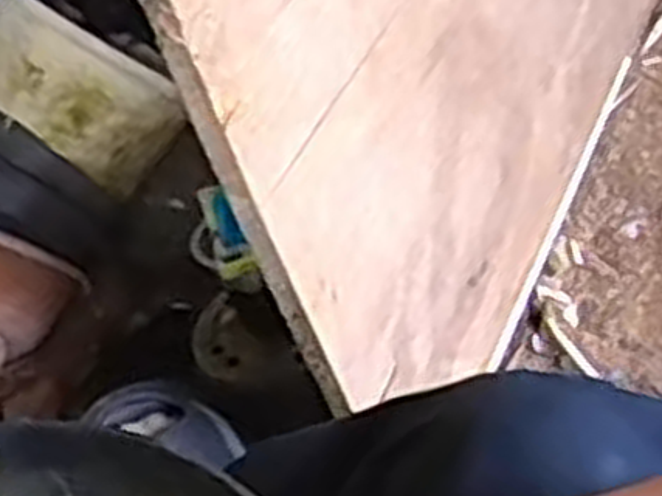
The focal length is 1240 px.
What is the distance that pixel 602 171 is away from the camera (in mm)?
1201

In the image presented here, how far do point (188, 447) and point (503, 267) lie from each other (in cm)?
29.1

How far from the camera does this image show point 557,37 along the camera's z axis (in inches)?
42.86

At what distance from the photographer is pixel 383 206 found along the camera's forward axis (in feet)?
2.728

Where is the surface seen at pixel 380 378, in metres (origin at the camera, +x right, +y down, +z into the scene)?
(0.034, 0.089, 0.846)

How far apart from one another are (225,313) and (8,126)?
26.7 cm

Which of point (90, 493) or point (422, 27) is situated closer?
point (90, 493)

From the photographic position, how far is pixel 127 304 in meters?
1.251

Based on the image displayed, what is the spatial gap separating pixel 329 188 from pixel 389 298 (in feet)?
0.382

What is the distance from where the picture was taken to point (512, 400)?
505 millimetres

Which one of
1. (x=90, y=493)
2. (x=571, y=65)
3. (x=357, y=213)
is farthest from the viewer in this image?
(x=571, y=65)

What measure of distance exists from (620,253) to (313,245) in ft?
1.590

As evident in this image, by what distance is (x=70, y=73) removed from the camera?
110.6 centimetres

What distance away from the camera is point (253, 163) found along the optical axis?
693 mm

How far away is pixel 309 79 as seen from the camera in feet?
2.407

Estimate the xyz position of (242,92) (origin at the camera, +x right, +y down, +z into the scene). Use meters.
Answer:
(-0.046, -0.083, 0.674)

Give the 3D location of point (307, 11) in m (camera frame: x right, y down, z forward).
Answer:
(-0.012, -0.136, 0.722)

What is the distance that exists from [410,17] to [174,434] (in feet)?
1.193

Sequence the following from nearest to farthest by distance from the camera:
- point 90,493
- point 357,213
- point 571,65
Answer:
point 90,493 → point 357,213 → point 571,65

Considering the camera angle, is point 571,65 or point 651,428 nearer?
point 651,428

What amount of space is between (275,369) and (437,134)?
224mm

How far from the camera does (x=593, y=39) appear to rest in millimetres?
1157
